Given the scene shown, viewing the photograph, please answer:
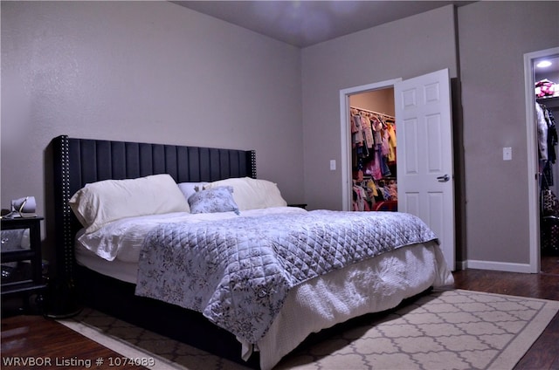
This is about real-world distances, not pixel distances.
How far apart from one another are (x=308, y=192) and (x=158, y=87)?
235 centimetres

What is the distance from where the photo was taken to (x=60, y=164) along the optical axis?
2982mm

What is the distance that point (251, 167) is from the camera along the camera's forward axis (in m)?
4.40

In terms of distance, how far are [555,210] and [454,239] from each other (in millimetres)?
1994

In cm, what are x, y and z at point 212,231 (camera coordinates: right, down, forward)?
(-33, 23, 201)

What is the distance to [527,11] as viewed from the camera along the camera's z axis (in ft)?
12.2

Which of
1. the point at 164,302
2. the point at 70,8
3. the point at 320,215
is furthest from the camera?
the point at 70,8

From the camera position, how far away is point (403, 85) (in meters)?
4.28

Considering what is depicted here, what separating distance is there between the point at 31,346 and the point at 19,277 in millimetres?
646

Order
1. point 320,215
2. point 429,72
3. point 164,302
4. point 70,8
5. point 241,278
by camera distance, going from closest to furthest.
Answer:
point 241,278 → point 164,302 → point 320,215 → point 70,8 → point 429,72

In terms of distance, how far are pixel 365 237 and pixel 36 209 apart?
7.70 feet

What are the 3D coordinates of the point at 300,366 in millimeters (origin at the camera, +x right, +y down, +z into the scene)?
(94, 828, 1867)

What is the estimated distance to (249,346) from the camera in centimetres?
174

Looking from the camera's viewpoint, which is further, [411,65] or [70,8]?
[411,65]

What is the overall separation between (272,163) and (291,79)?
1.15 m

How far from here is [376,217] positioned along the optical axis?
2.70 meters

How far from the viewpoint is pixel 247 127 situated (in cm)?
459

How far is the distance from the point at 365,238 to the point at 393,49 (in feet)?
9.44

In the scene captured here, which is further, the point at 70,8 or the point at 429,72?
the point at 429,72

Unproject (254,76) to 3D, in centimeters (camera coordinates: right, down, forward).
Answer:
(-29, -125, 471)

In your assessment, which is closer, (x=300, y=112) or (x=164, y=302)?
(x=164, y=302)

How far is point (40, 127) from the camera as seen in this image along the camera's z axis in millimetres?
3025

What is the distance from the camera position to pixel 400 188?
14.3ft
